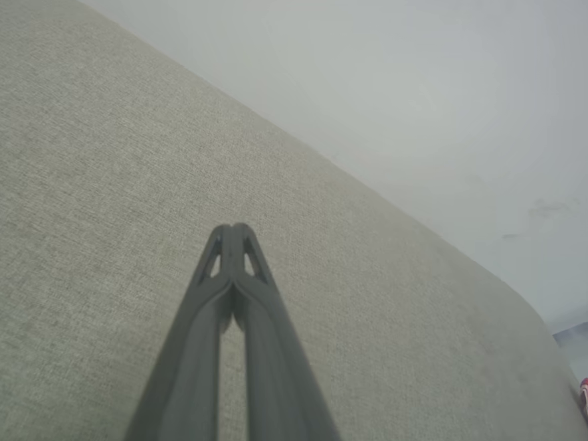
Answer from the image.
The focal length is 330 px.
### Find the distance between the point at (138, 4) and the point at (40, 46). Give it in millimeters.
350 mm.

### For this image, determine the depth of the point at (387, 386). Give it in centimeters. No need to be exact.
26 cm.

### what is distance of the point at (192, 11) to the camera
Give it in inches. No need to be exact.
20 in.

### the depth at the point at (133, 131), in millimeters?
246 mm.

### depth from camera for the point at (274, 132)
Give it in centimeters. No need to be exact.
42 cm.

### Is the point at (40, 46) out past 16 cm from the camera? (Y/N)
Y.

